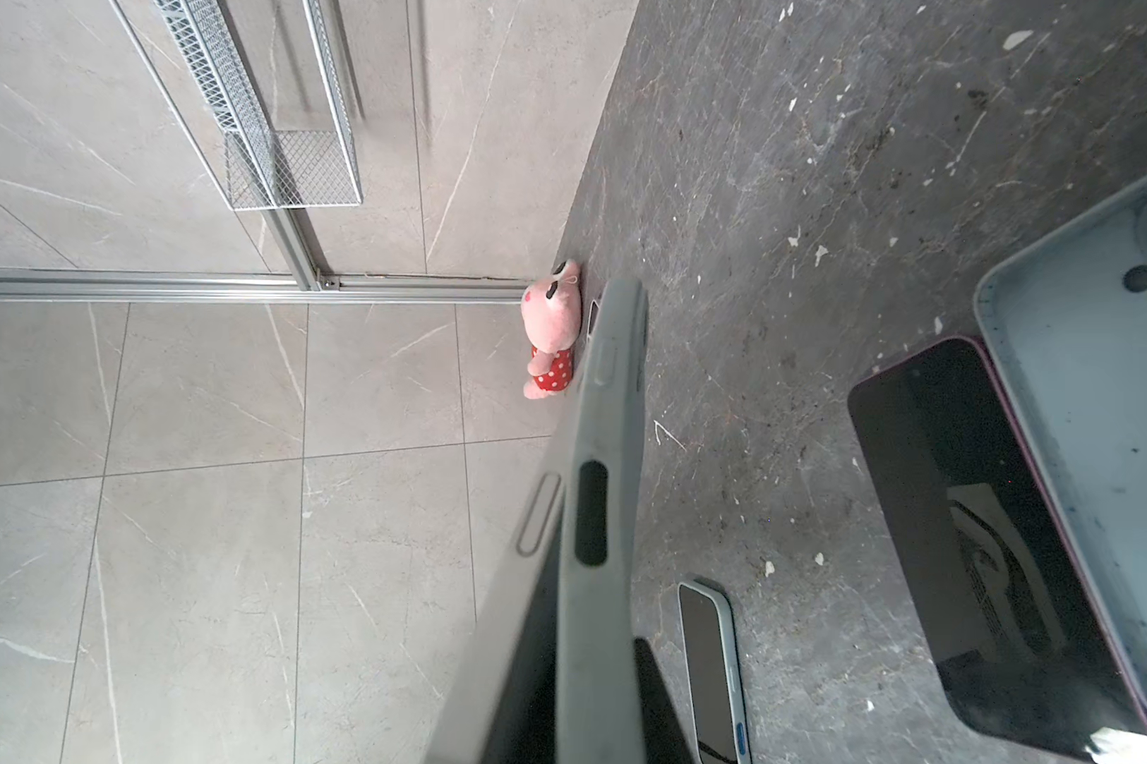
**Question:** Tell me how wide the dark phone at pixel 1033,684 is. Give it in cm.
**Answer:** Approx. 6.8 centimeters

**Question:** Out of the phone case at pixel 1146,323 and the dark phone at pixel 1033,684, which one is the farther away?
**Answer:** The dark phone

